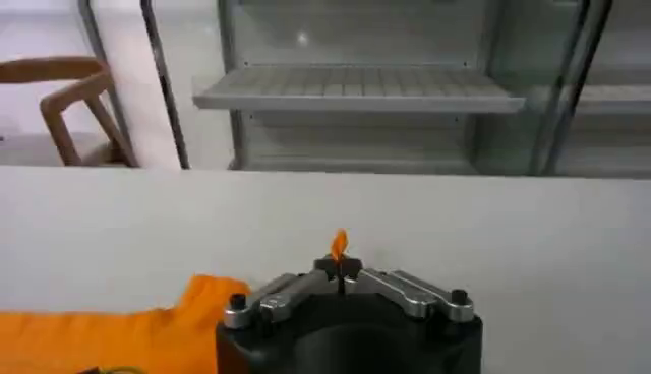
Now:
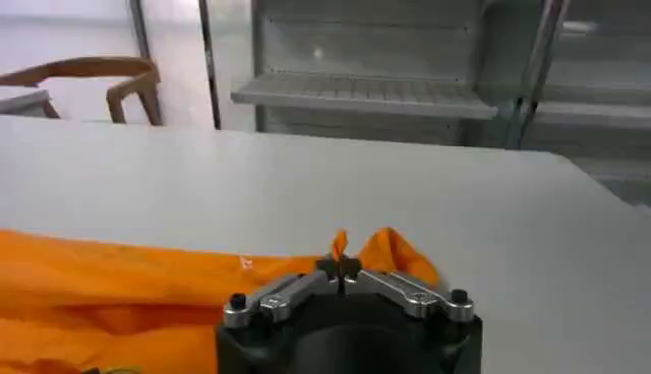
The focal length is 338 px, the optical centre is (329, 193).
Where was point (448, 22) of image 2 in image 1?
out of view
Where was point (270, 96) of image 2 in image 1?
[243, 98]
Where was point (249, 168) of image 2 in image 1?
[182, 258]
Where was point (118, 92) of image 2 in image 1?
[55, 105]
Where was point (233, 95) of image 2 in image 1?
[197, 99]
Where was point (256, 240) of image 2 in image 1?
out of view
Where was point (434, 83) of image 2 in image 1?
[440, 69]
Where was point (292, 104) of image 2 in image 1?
[270, 106]
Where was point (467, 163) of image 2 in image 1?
[548, 215]
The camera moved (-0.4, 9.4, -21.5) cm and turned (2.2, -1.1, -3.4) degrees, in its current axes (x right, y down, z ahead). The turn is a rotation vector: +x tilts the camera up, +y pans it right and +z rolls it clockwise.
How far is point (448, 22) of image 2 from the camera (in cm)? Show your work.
Match in image 1: out of view, so can't triangulate
Depth by eye ≈ 131.3 cm
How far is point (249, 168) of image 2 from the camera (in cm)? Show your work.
Match in image 1: (182, 258)
Lens distortion: small
Without the rotation = (182, 258) rotated by (-2.2, 1.1, 3.4) degrees = (185, 262)
Disparity in y = 262 - 168 = 94 px
Pixels from centre = 262 - 193 = 69 px
Depth = (focal length * move down - pixels from centre * move ahead) / disparity = (338 * 9.4 - 69 * (-21.5)) / 94 = (3177.2 - (-1483.5)) / 94 = 4660.7 / 94 = 49.6 cm
